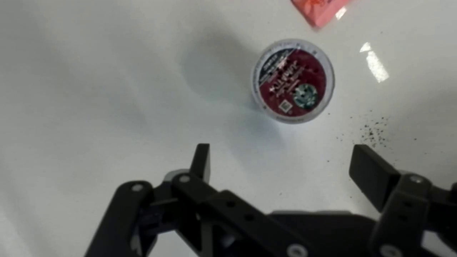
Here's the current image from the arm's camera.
Operator: Up or down in the image: which way must the red-lidded coffee pod move to reach the pink packet?
Robot: up
Operator: Should the pink packet go left or right if it is to be horizontally centred in this photo?
Robot: left
Operator: Based on the photo, is the red-lidded coffee pod too wide to grip with fingers that open to 8 cm? Return a boolean.
Robot: false
